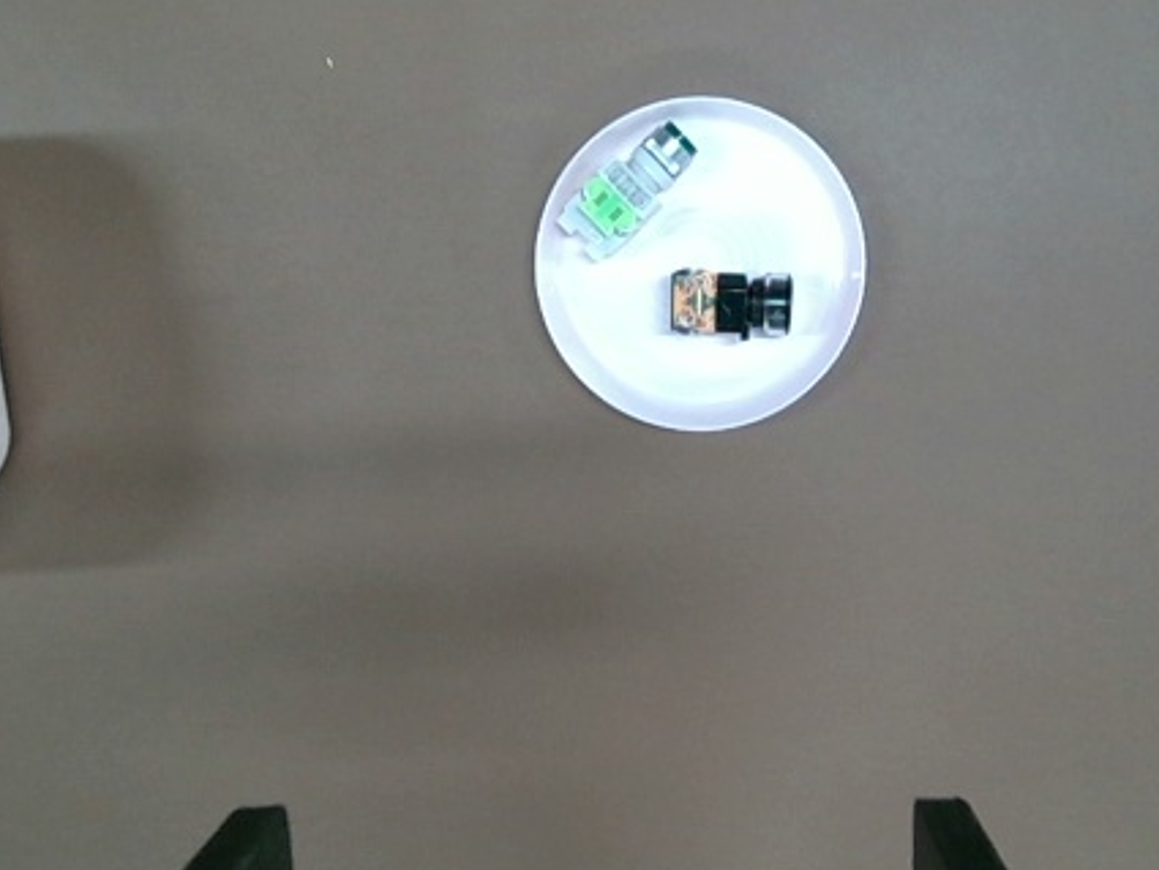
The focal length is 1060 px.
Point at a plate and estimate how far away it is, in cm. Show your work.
Position in the image: (759, 203)
Opposite edges: (535, 264), (865, 264)
Span in the image = 865 - 535 = 330 px
Actual span ≈ 18.5 cm
Distance from the camera = focal length · actual span / span in the image = 1060 · 18.5 / 330 = 59.4 cm
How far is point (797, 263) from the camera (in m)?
0.599
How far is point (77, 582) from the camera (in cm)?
65.0
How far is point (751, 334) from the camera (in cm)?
60.4
